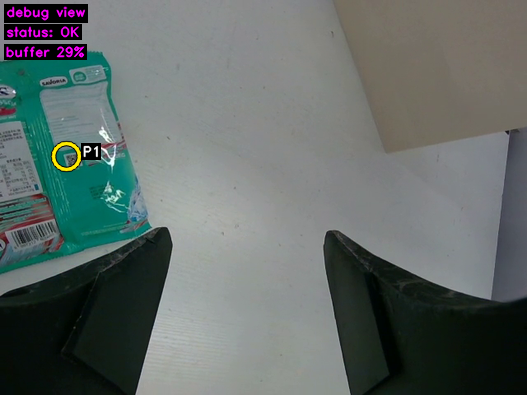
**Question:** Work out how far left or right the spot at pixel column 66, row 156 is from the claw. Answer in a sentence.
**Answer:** Relative to the jaws, the side-to-side position of the spot at pixel column 66, row 156 is 6.2 in to the left.

